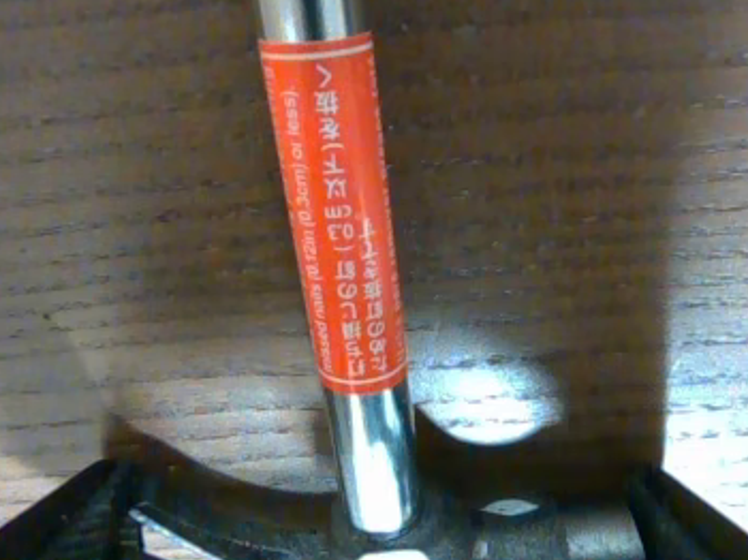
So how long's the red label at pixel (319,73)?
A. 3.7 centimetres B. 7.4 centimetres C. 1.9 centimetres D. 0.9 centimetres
A
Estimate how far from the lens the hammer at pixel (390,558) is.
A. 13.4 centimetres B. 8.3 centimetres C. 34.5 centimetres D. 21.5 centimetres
B
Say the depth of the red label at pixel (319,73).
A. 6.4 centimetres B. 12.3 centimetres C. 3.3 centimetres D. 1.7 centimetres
A
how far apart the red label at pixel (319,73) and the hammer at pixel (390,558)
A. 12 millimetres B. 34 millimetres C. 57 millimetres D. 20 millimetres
C
